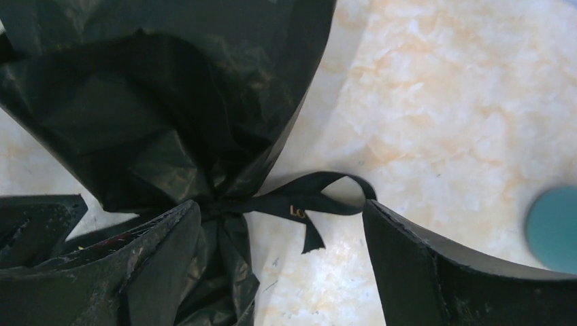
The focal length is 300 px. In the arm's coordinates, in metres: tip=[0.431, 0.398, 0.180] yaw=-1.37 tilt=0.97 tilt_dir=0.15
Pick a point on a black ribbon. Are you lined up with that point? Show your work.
Black ribbon: at (295, 198)
Spot straight below the gripper: (272, 200)
Offset right in the picture ~ 0.022 m
Offset up in the picture ~ 0.002 m
Picture right, in the arm's axes = (cos(yaw), sin(yaw)) = (cos(-1.37), sin(-1.37)) = (0.199, -0.980)
Picture up, in the arm's axes = (-sin(yaw), cos(yaw)) = (0.980, 0.199)
Move = offset right * picture right + offset up * picture up = 0.022 * (0.199, -0.980) + 0.002 * (0.980, 0.199) = (0.006, -0.021) m
Goal = tip + move = (0.431, 0.398) + (0.006, -0.021) = (0.437, 0.377) m
Length of the move = sqrt(0.006**2 + (-0.021)**2) = 0.022 m
Lined up (within 0.02 m)? 0.022 >= 0.02, so no
